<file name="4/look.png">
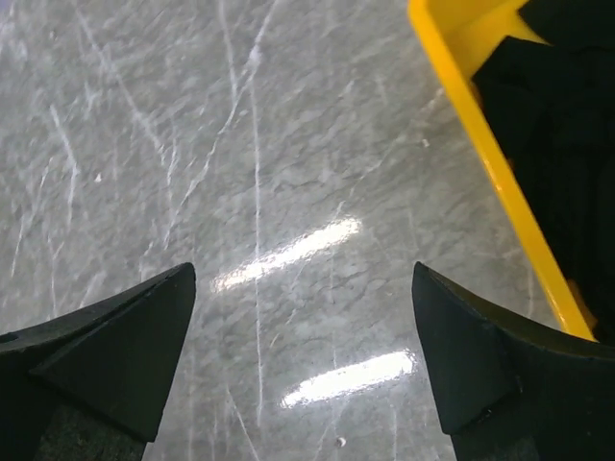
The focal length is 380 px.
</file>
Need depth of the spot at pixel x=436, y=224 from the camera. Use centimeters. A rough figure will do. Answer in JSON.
{"estimate_cm": 30}
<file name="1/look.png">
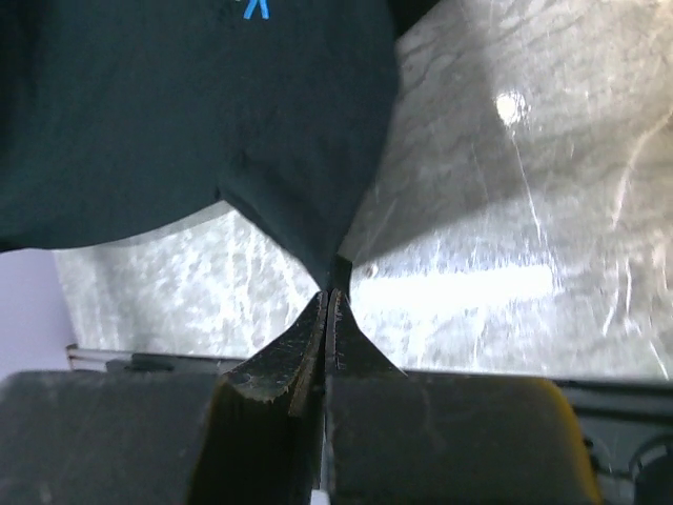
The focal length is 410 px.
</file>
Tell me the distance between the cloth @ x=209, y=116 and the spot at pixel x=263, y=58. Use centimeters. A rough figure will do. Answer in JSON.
{"estimate_cm": 8}
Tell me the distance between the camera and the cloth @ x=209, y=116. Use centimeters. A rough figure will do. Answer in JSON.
{"estimate_cm": 35}
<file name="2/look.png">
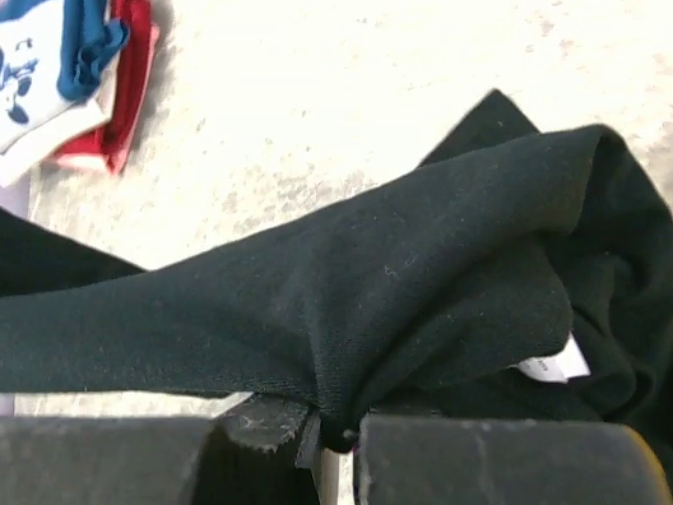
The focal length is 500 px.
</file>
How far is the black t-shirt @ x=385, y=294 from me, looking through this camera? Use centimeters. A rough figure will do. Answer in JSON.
{"estimate_cm": 11}
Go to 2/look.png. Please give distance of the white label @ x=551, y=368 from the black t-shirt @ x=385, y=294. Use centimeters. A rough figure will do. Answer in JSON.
{"estimate_cm": 9}
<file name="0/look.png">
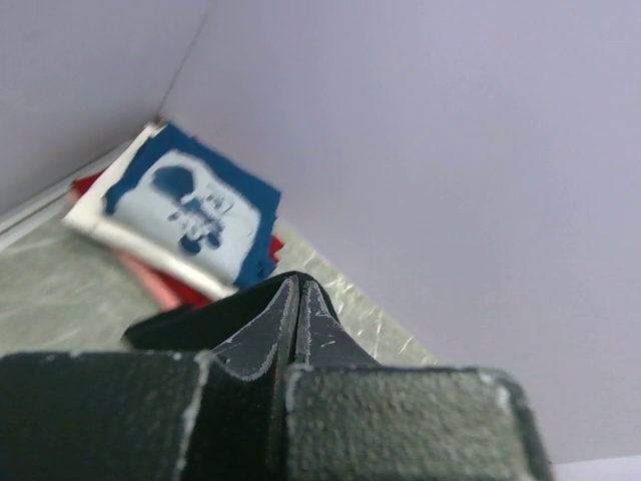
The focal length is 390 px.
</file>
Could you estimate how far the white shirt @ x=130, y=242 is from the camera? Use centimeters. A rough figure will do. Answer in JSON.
{"estimate_cm": 50}
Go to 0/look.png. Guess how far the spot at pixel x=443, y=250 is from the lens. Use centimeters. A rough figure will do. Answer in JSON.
{"estimate_cm": 70}
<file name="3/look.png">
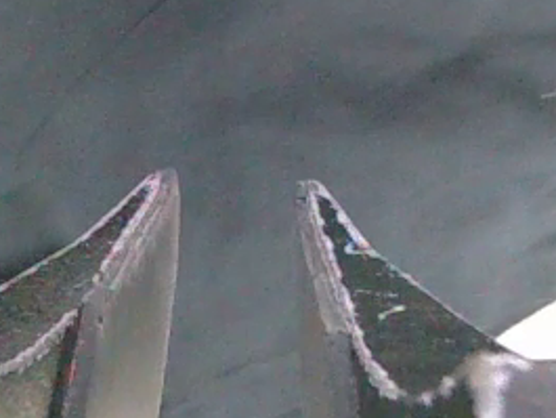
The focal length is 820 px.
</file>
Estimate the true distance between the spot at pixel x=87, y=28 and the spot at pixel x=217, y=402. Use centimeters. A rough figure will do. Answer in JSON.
{"estimate_cm": 14}
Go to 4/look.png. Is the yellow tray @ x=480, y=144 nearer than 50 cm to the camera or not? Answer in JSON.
{"estimate": true}
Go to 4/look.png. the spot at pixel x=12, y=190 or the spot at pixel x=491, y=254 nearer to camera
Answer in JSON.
{"estimate": "spot at pixel x=491, y=254"}
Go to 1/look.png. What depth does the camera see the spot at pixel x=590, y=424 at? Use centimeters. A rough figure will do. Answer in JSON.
{"estimate_cm": 22}
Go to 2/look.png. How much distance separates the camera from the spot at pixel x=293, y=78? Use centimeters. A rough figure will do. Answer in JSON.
{"estimate_cm": 52}
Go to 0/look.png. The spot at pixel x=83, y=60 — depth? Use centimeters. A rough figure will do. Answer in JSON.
{"estimate_cm": 44}
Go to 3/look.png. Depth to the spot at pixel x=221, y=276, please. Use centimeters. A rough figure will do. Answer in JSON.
{"estimate_cm": 26}
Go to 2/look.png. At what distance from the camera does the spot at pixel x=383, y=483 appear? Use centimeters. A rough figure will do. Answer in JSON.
{"estimate_cm": 3}
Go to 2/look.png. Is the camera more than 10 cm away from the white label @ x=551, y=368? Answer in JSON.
{"estimate": true}
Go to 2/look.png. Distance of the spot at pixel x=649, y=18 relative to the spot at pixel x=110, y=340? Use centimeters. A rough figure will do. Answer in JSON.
{"estimate_cm": 41}
